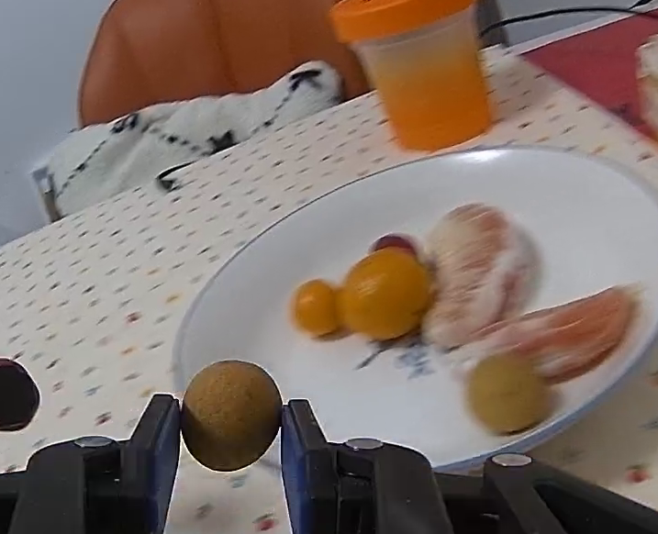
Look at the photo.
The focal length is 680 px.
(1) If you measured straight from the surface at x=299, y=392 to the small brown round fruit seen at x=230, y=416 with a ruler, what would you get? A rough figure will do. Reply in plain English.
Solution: My estimate is 15 cm.
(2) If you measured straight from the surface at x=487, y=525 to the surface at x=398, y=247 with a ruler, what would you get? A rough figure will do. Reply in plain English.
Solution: My estimate is 23 cm.
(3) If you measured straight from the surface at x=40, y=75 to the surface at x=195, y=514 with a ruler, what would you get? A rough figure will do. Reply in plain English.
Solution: My estimate is 168 cm.
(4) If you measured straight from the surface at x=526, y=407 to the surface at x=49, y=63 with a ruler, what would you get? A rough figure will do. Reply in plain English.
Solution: My estimate is 173 cm.
